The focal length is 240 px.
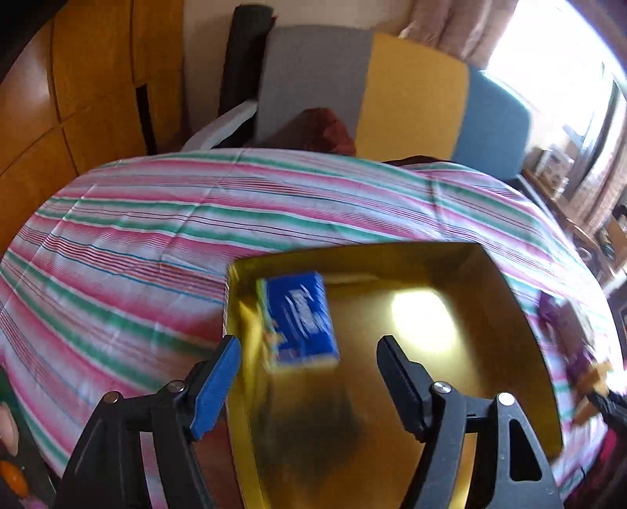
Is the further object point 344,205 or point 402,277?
point 344,205

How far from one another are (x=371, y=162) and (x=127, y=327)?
0.438 m

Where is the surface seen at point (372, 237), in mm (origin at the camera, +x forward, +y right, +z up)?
(288, 79, 44)

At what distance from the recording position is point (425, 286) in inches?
9.75

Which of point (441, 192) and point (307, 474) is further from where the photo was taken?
point (441, 192)

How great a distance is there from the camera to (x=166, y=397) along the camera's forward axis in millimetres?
65

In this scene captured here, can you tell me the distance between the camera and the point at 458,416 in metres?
0.056

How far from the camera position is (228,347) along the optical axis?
0.101 m

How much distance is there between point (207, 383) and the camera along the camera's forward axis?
3.06 inches

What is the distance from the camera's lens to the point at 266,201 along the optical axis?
12.25 inches

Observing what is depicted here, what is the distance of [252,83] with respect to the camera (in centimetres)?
69.3

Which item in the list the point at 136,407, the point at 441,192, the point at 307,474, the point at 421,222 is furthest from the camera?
the point at 441,192

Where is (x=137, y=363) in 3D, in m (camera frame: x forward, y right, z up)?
(0.169, -0.156, -0.083)

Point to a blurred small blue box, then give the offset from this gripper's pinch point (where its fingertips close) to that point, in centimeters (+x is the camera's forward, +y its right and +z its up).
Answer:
[302,317], offset (4.6, -0.4, 0.3)

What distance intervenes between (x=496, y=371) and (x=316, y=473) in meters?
0.209

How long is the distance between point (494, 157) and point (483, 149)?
6.7cm

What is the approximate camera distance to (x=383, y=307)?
0.228 meters

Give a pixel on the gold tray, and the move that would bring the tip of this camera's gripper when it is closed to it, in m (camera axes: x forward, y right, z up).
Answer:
(509, 313), offset (0.058, 0.215, -0.008)

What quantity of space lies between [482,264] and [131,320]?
385 mm
